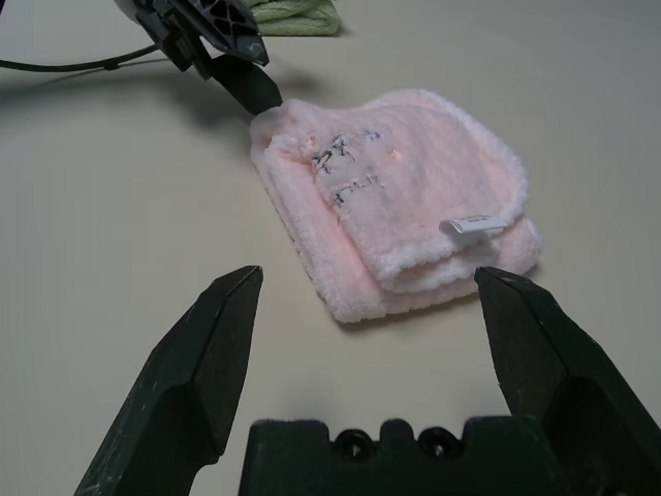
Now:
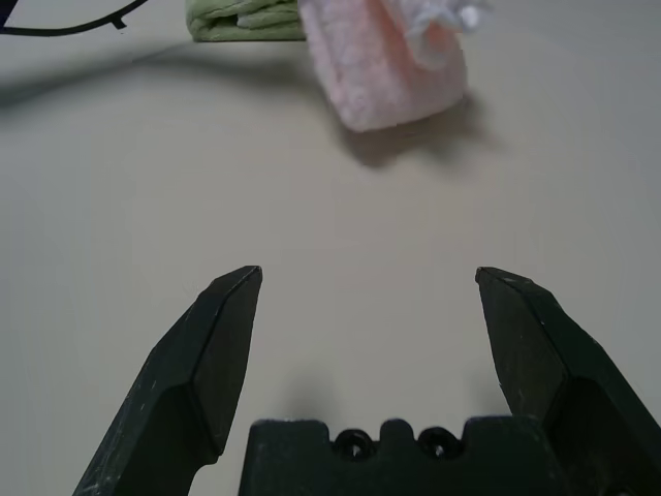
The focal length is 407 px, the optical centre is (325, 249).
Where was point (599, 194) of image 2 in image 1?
[552, 177]
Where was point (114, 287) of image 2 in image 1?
[148, 248]
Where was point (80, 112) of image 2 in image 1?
[92, 97]
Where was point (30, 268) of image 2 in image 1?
[72, 232]
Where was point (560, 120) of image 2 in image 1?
[521, 113]
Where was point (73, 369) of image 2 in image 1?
[125, 311]
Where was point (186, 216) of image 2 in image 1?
[203, 190]
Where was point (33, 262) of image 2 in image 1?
[74, 228]
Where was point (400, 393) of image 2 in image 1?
[392, 327]
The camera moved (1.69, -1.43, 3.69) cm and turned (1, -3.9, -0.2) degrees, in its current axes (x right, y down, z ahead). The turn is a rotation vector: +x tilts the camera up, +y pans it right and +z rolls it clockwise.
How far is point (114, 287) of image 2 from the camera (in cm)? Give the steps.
Same point in image 1: (148, 248)
Lens distortion: small
Corrected for the turn = (148, 248) rotated by (-1, 3.9, 0.2) degrees = (180, 254)
Parallax in x = 180 − 114 = 66 px
Pixels from centre = 180 − 325 = -145 px
Depth = (focal length × move right − pixels from centre × move ahead) ÷ parallax = (407 × 1.69 − (-145) × 3.69) ÷ 66 = (687.83 − (-535.05)) ÷ 66 = 1222.88 ÷ 66 = 18.5 cm
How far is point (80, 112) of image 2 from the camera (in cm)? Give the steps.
Same point in image 1: (92, 97)
Lens distortion: small
Corrected for the turn = (92, 97) rotated by (-1, 3.9, 0.2) degrees = (129, 109)
Parallax in x = 129 − 80 = 49 px
Pixels from centre = 129 − 325 = -196 px
Depth = (focal length × move right − pixels from centre × move ahead) ÷ parallax = (407 × 1.69 − (-196) × 3.69) ÷ 49 = (687.83 − (-723.24)) ÷ 49 = 1411.07 ÷ 49 = 28.8 cm
